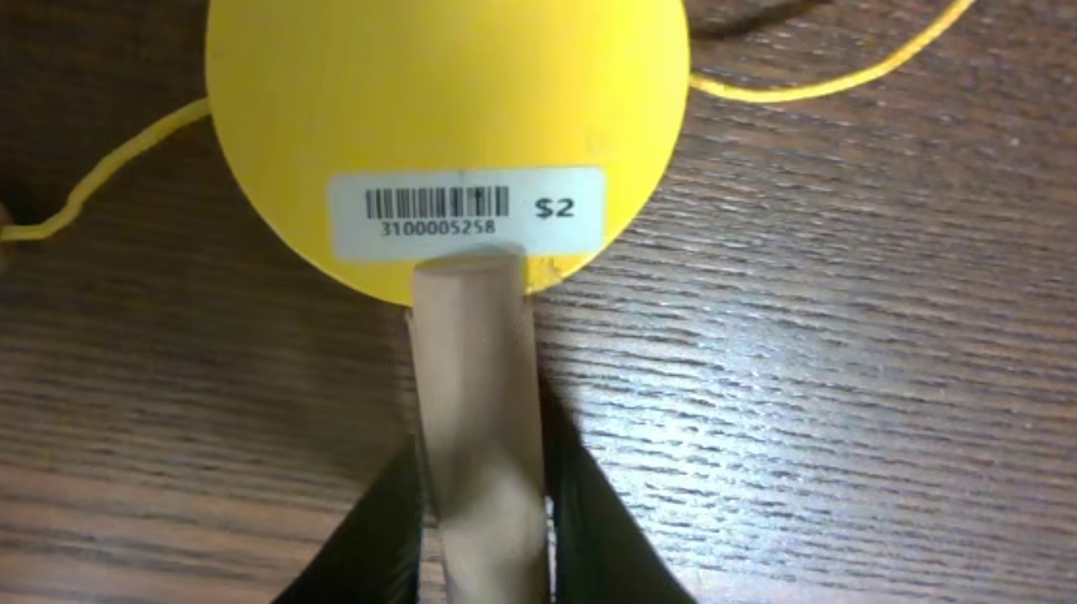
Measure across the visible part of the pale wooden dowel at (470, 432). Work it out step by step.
Physical span ≈ 1.4 cm
Edge pixels: (425, 436), (539, 427)
Apparent span = sqrt((539 - 425)^2 + (436 - 427)^2) = 114 px
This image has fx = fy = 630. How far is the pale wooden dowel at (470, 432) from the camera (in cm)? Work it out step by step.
Depth = focal length * physical span / apparent span = 630 * 1.4 / 114 = 7.7 cm
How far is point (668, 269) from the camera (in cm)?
8.4
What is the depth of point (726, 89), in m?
0.073
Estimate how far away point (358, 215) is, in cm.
7.0
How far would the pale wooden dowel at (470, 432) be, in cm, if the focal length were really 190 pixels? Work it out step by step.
Depth = focal length * physical span / apparent span = 190 * 1.4 / 114 = 2.3 cm
